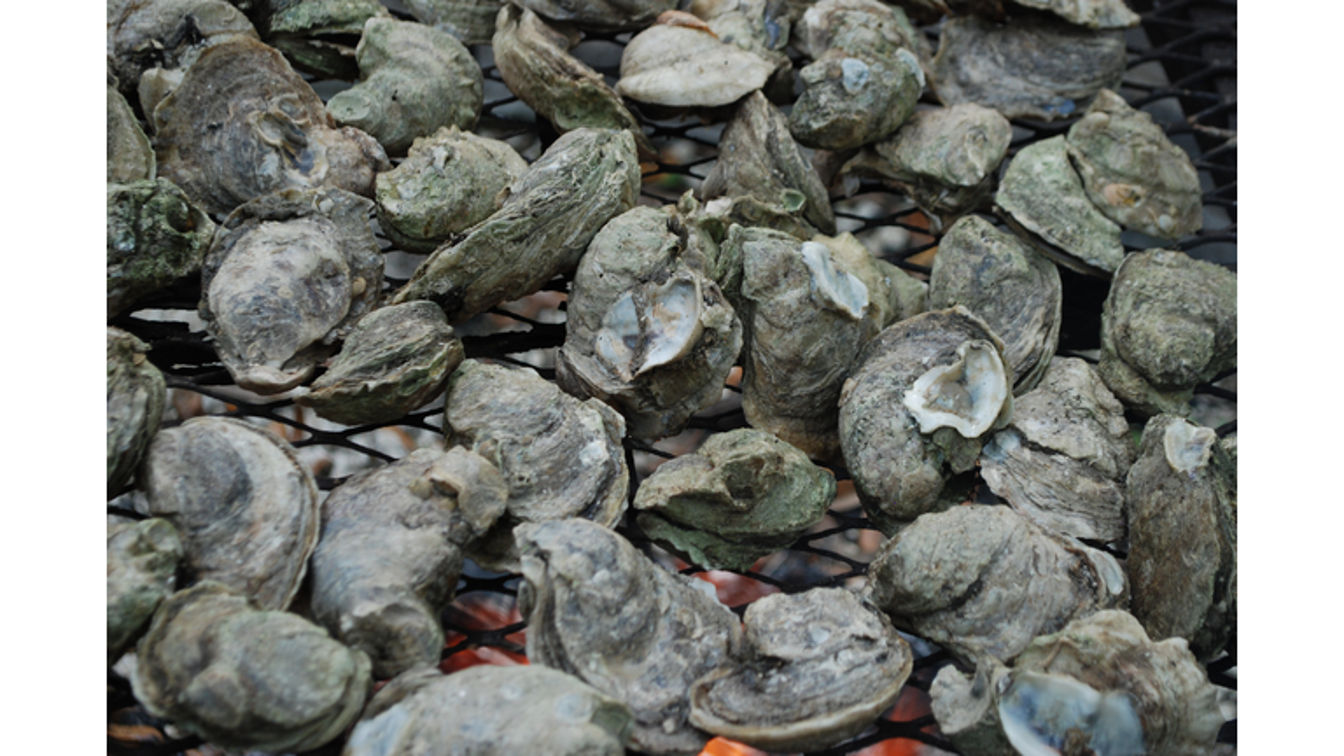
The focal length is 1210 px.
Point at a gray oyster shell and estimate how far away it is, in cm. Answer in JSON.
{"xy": [989, 581], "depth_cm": 41.8}
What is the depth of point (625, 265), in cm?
47.3
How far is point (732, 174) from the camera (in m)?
0.532
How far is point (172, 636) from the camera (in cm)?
36.1
